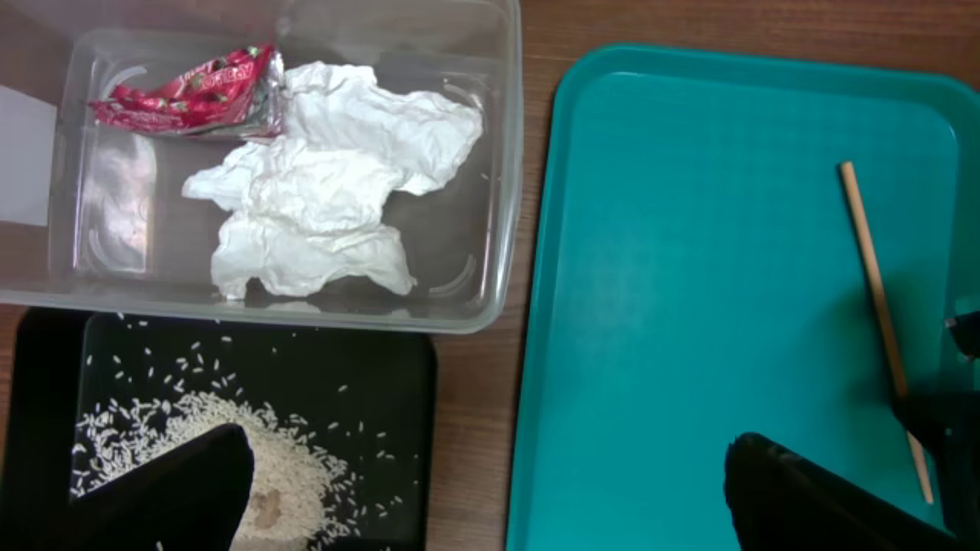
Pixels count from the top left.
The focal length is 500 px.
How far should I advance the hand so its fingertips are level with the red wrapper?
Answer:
26.9 cm
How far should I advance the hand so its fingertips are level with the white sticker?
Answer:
23.8 cm
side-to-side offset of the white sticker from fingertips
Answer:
left 29.1 cm
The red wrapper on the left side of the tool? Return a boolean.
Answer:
true
